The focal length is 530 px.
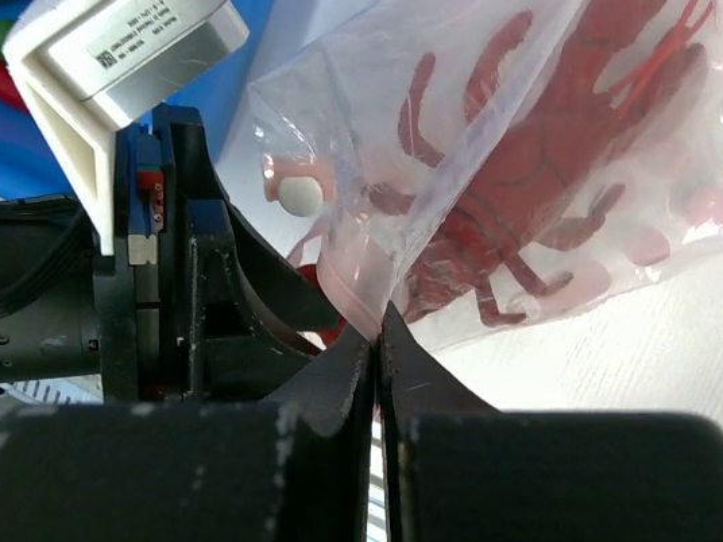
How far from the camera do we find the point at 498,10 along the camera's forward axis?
1.021ft

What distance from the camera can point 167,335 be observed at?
17.5 centimetres

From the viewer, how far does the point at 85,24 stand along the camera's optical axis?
127mm

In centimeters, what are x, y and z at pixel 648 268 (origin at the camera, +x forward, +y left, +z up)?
(35.0, -19.4, 0.2)

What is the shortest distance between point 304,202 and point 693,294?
10.54 inches

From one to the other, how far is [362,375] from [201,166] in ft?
0.429

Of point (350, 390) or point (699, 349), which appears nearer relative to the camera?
point (350, 390)

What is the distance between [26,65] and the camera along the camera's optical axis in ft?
0.420

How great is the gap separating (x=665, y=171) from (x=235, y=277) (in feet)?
1.020

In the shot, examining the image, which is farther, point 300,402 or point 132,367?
point 132,367

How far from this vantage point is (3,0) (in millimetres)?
408

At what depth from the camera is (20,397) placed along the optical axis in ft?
1.440

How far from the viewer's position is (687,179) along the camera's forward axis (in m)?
0.343

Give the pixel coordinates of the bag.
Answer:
(587,108)

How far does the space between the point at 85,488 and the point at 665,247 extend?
387mm

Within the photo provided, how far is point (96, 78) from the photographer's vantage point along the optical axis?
0.438 ft

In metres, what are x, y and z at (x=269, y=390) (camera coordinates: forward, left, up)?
(0.189, 0.034, -0.042)

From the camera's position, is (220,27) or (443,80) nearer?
(220,27)
